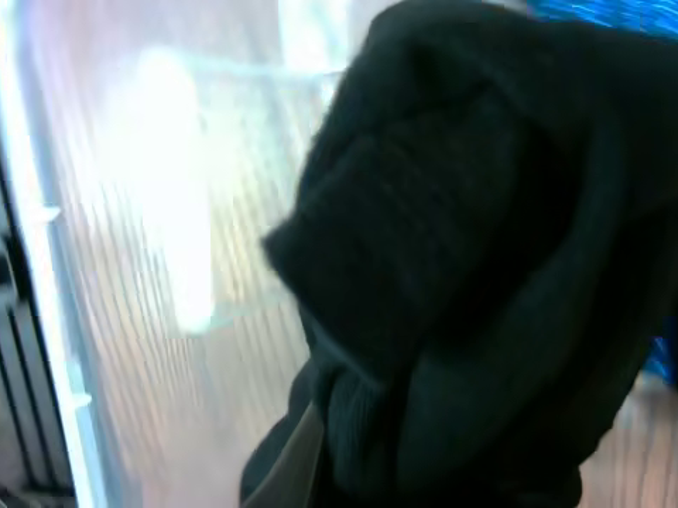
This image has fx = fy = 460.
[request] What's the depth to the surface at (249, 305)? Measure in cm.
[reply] 27.1 centimetres or so.
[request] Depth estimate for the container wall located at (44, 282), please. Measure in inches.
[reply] Its depth is about 12.4 inches.
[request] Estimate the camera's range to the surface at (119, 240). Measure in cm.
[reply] I'd estimate 29.2 centimetres.
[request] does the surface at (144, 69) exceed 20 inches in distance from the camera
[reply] no
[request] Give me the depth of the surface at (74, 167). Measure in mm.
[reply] 293 millimetres, roughly.
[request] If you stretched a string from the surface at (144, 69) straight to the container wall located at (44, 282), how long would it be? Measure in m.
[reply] Somewhere around 0.161 metres.
